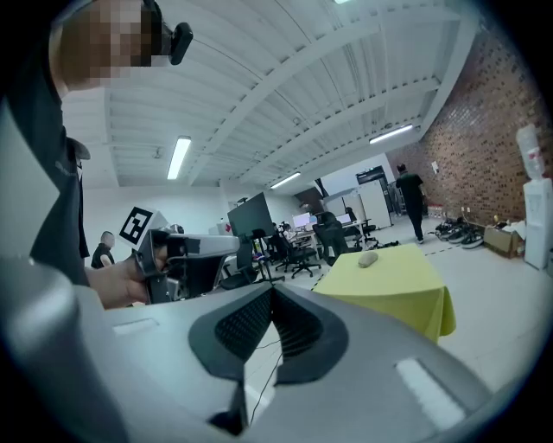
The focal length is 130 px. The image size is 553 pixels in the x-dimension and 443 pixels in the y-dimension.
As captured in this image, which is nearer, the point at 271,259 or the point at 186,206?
the point at 186,206

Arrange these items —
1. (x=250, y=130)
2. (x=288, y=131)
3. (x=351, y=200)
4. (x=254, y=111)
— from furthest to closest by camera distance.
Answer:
1. (x=351, y=200)
2. (x=288, y=131)
3. (x=250, y=130)
4. (x=254, y=111)

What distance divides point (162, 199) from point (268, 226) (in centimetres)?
264.2

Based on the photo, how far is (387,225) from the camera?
158.19 inches

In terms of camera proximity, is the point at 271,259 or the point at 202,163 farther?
the point at 271,259

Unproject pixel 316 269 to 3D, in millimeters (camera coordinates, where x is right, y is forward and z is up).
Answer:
(873, 2626, -1048)

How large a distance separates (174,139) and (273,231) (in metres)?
2.317

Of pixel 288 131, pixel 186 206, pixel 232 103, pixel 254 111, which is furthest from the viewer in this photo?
pixel 186 206

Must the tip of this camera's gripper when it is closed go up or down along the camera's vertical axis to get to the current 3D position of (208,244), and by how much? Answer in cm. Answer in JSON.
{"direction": "up", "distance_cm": 2.0}

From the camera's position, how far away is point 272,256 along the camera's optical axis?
12.843ft

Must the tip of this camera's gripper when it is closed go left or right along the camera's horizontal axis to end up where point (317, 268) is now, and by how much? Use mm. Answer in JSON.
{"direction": "right", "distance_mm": 905}

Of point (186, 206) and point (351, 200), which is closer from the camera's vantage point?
point (186, 206)

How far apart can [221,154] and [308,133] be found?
1.948 meters

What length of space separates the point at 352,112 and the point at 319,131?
76.8 cm

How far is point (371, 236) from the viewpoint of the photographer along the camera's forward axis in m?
3.643

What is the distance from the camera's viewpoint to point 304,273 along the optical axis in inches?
101.81

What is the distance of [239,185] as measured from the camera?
406.1 cm

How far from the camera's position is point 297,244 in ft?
10.290

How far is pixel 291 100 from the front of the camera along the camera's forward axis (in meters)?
1.592

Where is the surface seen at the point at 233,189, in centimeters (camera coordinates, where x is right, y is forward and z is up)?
(-131.4, 385.7, 98.6)

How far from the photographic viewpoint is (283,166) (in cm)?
404.4

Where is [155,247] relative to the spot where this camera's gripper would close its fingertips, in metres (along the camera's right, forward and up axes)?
(-0.161, 0.035, 0.015)

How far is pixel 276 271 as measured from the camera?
125.07 inches

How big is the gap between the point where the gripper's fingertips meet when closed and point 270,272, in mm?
3304

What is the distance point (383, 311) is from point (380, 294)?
0.082 metres

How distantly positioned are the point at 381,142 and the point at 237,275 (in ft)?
16.961

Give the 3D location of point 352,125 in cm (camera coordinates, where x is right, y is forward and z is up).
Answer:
(180.5, 237.7, 225.0)
